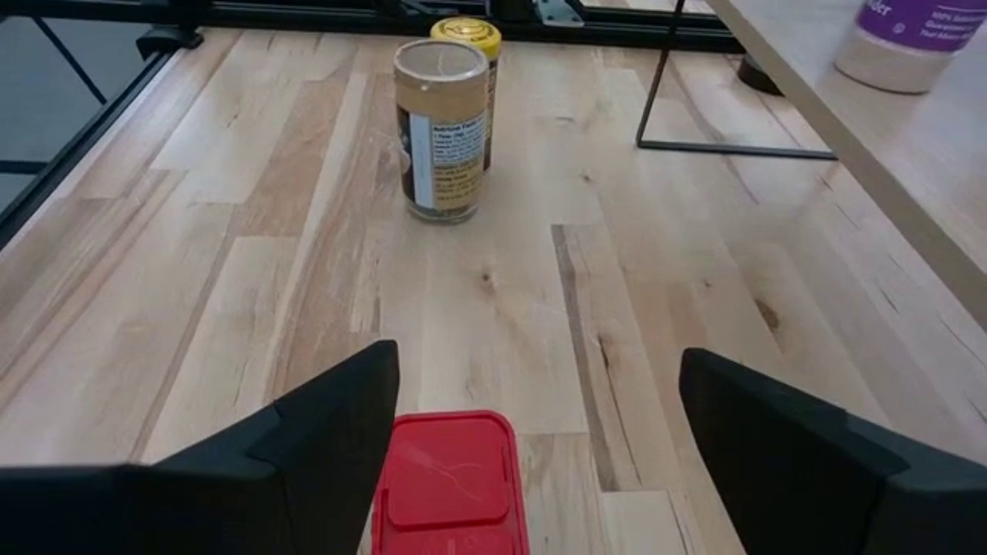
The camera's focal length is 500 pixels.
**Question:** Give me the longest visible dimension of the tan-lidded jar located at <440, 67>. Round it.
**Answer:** 12 cm.

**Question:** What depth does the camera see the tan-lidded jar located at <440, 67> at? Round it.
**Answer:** 30 cm.

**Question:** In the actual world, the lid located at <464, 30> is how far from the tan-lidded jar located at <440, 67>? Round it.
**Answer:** 6 cm.

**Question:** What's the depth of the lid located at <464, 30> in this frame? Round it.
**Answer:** 34 cm.

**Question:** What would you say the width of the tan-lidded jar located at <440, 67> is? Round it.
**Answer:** 5 cm.

